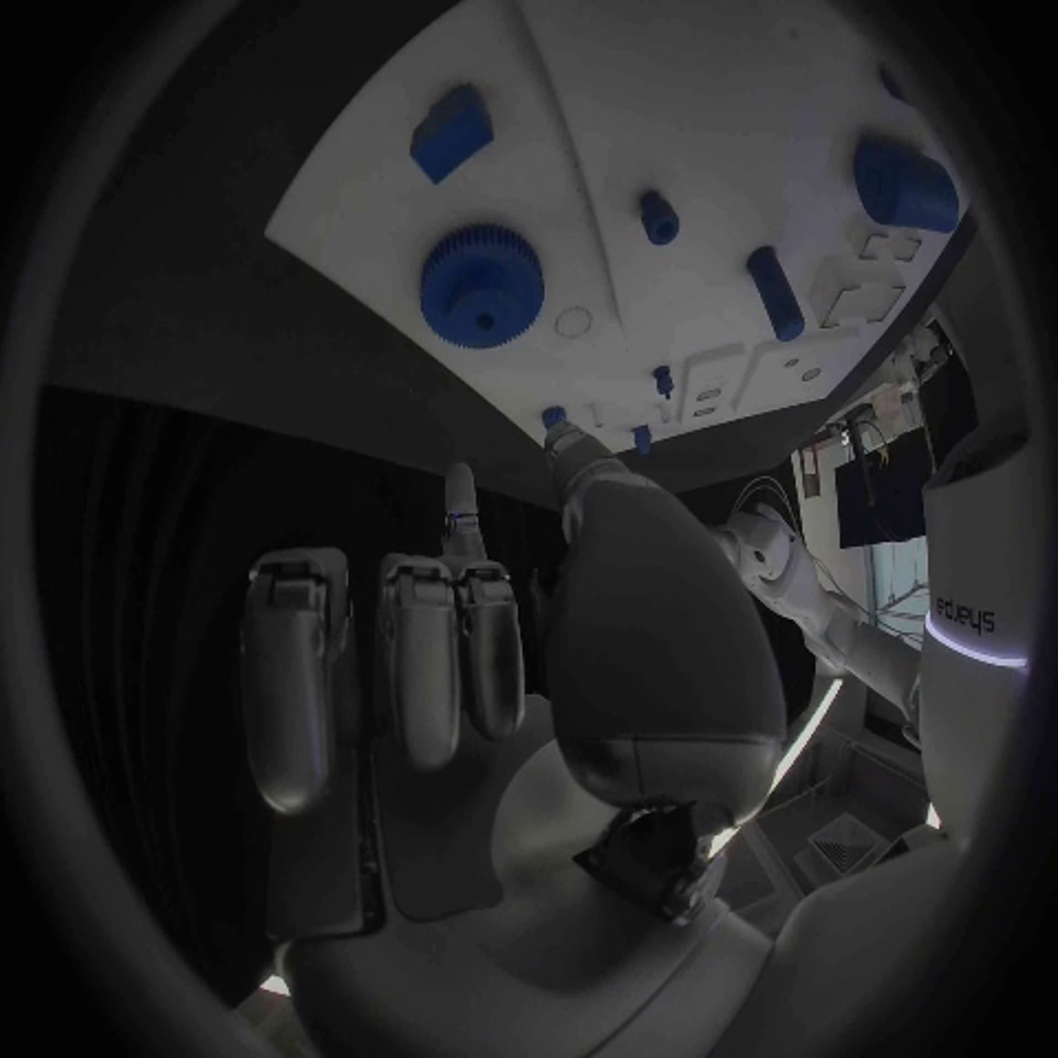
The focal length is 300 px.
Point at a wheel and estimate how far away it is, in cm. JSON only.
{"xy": [481, 285], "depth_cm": 11.0}
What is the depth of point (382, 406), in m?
0.216
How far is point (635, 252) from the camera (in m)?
0.105
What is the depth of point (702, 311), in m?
0.137
